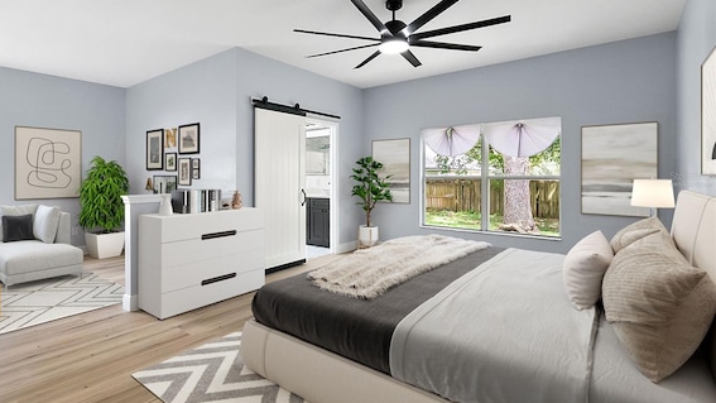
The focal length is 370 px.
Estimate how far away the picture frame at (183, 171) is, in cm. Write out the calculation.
Endpoints: (184, 157), (184, 186)
Real span ≈ 38.8 cm
Span in pixels = 186 - 157 = 29 px
Distance = focal length * real span / span in pixels = 370 * 38.8 / 29 = 495.0 cm
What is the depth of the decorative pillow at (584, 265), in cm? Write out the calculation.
Endpoints: (600, 230), (576, 308)
Real span ≈ 38.4 cm
Span in pixels = sqrt((600 - 576)^2 + (308 - 230)^2) = 82 px
Distance = focal length * real span / span in pixels = 370 * 38.4 / 82 = 173.3 cm
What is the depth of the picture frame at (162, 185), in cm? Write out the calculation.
Endpoints: (151, 184), (177, 184)
Real span ≈ 37.0 cm
Span in pixels = 177 - 151 = 26 px
Distance = focal length * real span / span in pixels = 370 * 37.0 / 26 = 526.5 cm
